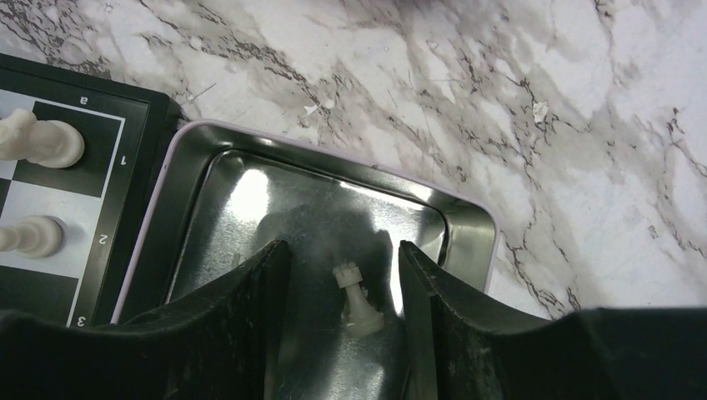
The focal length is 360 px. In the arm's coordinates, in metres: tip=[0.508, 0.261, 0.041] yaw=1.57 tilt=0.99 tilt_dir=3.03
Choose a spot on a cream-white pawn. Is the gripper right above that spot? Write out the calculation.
Cream-white pawn: pixel (42, 142)
Going straight down, the gripper lands at: (338, 247)
Error right in the image ≈ -0.105 m
Error up in the image ≈ 0.038 m
Image right, in the arm's axes = (cos(yaw), sin(yaw)) = (cos(1.57), sin(1.57)) = (0.001, 1.000)
Image up, in the arm's axes = (-sin(yaw), cos(yaw)) = (-1.000, 0.001)
Move = error right · image right + error up · image up = -0.105 · (0.001, 1.000) + 0.038 · (-1.000, 0.001) = (-0.038, -0.105) m
Goal = tip + move = (0.508, 0.261) + (-0.038, -0.105) = (0.470, 0.156) m
Distance to move = √((-0.038)² + (-0.105)²) = 0.112 m
Lined up (within 0.02 m)? 0.112 ≥ 0.02, so no
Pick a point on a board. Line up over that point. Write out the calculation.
Board: pixel (92, 195)
Going straight down, the gripper lands at: (338, 247)
Error right in the image ≈ -0.097 m
Error up in the image ≈ 0.022 m
Image right, in the arm's axes = (cos(yaw), sin(yaw)) = (cos(1.57), sin(1.57)) = (0.001, 1.000)
Image up, in the arm's axes = (-sin(yaw), cos(yaw)) = (-1.000, 0.001)
Move = error right · image right + error up · image up = -0.097 · (0.001, 1.000) + 0.022 · (-1.000, 0.001) = (-0.022, -0.097) m
Goal = tip + move = (0.508, 0.261) + (-0.022, -0.097) = (0.486, 0.164) m
Distance to move = √((-0.022)² + (-0.097)²) = 0.099 m
Lined up before moving (within 0.02 m)? 0.099 ≥ 0.02, so no
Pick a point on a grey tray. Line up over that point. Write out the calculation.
Grey tray: pixel (253, 187)
Going straight down, the gripper lands at: (338, 247)
Error right in the image ≈ -0.037 m
Error up in the image ≈ 0.027 m
Image right, in the arm's axes = (cos(yaw), sin(yaw)) = (cos(1.57), sin(1.57)) = (0.001, 1.000)
Image up, in the arm's axes = (-sin(yaw), cos(yaw)) = (-1.000, 0.001)
Move = error right · image right + error up · image up = -0.037 · (0.001, 1.000) + 0.027 · (-1.000, 0.001) = (-0.027, -0.037) m
Goal = tip + move = (0.508, 0.261) + (-0.027, -0.037) = (0.481, 0.224) m
Distance to move = √((-0.027)² + (-0.037)²) = 0.046 m
Lined up before moving (within 0.02 m)? 0.046 ≥ 0.02, so no
